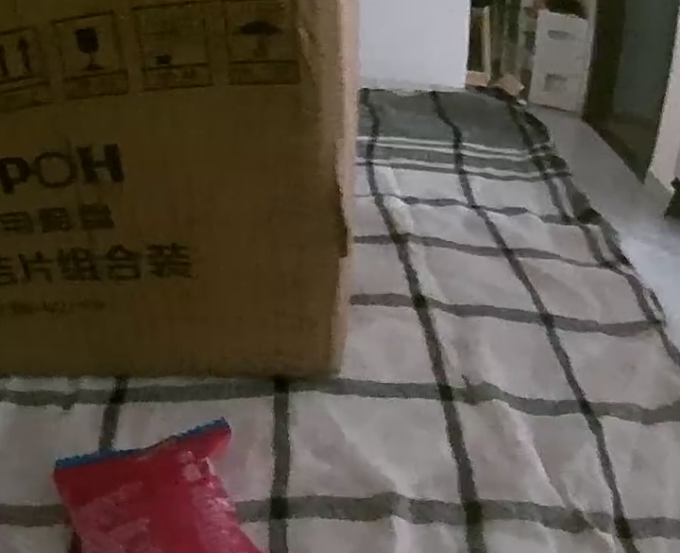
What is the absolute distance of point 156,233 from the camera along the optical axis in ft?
0.54

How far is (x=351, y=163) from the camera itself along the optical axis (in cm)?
16.6

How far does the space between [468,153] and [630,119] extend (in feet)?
9.16

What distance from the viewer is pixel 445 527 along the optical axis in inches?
6.15

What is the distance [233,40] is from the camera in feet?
0.44

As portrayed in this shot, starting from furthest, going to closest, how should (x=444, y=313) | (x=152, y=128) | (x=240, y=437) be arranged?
1. (x=444, y=313)
2. (x=240, y=437)
3. (x=152, y=128)

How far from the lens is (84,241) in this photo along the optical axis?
0.537 feet

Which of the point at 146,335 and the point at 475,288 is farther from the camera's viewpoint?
the point at 475,288

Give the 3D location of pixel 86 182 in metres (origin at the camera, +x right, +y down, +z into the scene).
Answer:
(-0.069, -0.029, 0.152)

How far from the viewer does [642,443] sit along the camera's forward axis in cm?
18.9

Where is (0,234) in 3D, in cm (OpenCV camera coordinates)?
(-10.3, -1.8, 15.9)

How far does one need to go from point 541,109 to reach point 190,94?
3411 millimetres

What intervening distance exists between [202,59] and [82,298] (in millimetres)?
90

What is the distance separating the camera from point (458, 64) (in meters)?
1.28

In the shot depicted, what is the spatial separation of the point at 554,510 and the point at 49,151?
7.14 inches

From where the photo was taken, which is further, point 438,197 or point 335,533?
point 438,197

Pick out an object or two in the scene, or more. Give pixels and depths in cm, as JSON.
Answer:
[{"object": "checked cloth", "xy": [498, 450], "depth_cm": 18.2}, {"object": "brown cardboard box", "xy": [74, 202], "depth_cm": 15.6}]

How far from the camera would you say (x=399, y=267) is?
0.27 meters
